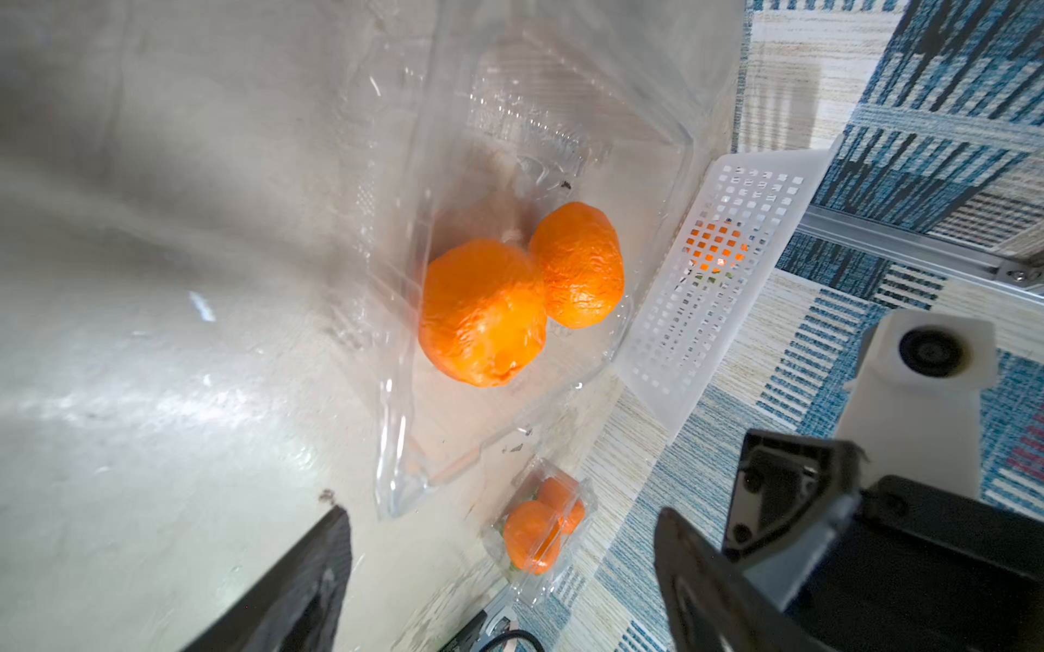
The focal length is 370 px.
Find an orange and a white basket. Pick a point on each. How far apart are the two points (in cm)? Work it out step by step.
Orange: pixel (574, 245), depth ~ 15.9 cm
White basket: pixel (759, 188), depth ~ 38.9 cm
Gap across the image ~ 26.1 cm
Depth gap = 38.9 - 15.9 = 23.0 cm
Straight-line distance = sqrt(gap across the image**2 + depth gap**2) = sqrt(26.1**2 + 23.0**2) = 34.8 cm
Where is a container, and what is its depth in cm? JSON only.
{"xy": [545, 485], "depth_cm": 43.4}
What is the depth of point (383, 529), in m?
0.226
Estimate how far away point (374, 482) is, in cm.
19.5
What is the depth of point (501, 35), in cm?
13.4
